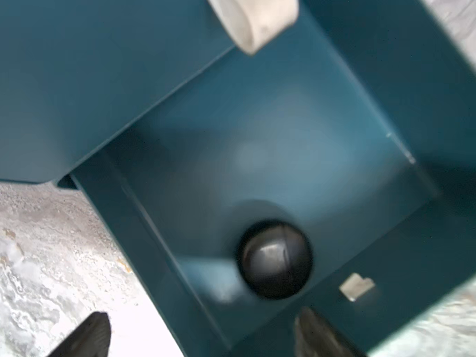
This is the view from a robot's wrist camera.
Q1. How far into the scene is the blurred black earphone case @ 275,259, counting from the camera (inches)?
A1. Approximately 5.7 in

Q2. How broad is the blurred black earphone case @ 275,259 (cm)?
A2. Approximately 4.5 cm

